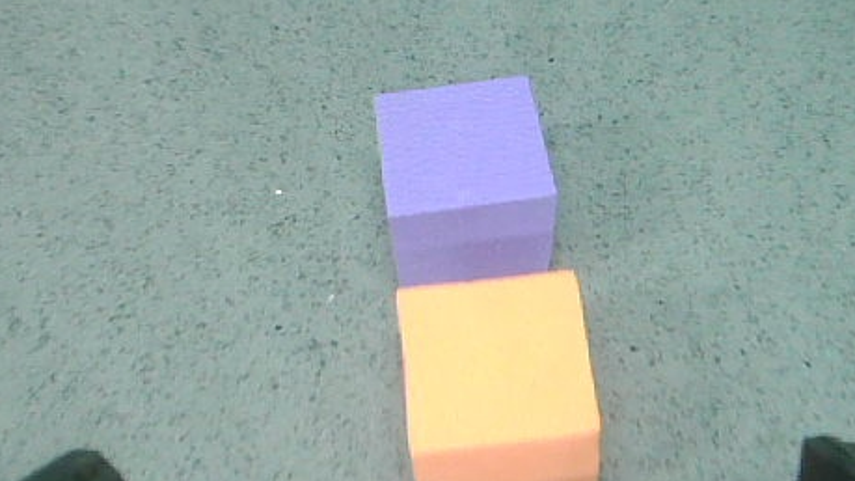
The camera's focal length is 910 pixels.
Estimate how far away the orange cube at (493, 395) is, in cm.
27.6
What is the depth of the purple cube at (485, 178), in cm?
32.3
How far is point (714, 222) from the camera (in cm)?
38.5
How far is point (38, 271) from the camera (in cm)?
38.5
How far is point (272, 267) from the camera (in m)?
0.382
